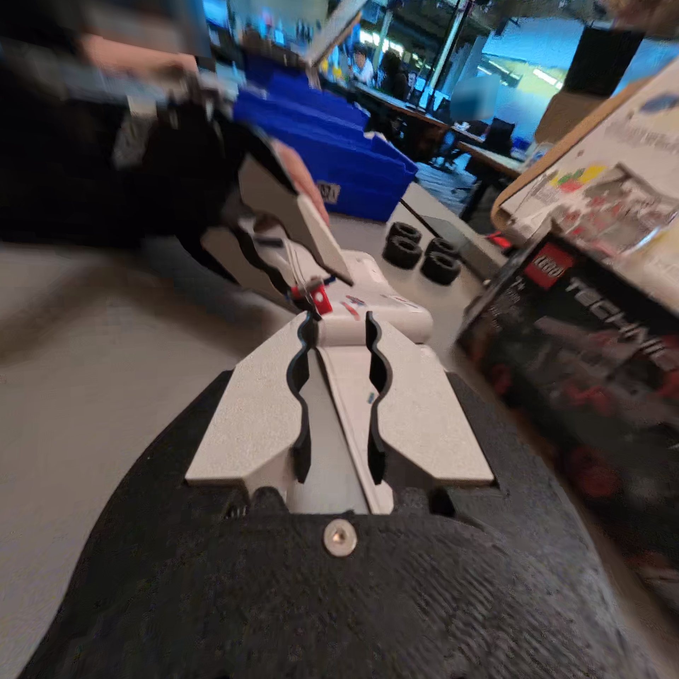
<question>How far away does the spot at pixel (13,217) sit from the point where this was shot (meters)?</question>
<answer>0.214</answer>
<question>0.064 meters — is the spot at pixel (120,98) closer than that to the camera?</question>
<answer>No</answer>
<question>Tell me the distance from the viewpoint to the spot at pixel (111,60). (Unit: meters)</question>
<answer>0.224</answer>
